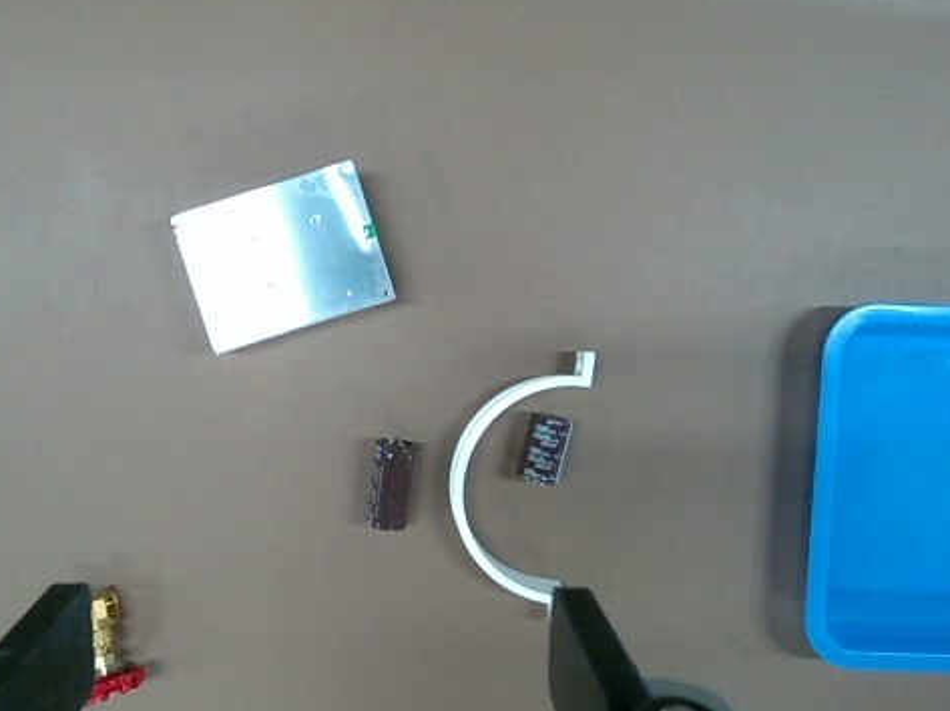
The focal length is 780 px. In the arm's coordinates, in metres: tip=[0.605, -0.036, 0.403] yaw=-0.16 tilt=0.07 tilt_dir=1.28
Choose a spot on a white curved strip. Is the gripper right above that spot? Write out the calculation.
White curved strip: pixel (531, 587)
Going straight down, the gripper lands at: (352, 410)
Gap right in the image ~ 0.127 m
Gap up in the image ~ -0.128 m
Image right, in the arm's axes = (cos(yaw), sin(yaw)) = (cos(-0.16), sin(-0.16)) = (0.987, -0.159)
Image up, in the arm's axes = (-sin(yaw), cos(yaw)) = (0.159, 0.987)
Move = gap right * image right + gap up * image up = 0.127 * (0.987, -0.159) + (-0.128) * (0.159, 0.987) = (0.105, -0.147) m
New position = tip + move = (0.605, -0.036) + (0.105, -0.147) = (0.710, -0.183) m
Distance to move = sqrt(0.105**2 + (-0.147)**2) = 0.181 m
Lined up (within 0.02 m)? 0.181 >= 0.02, so no
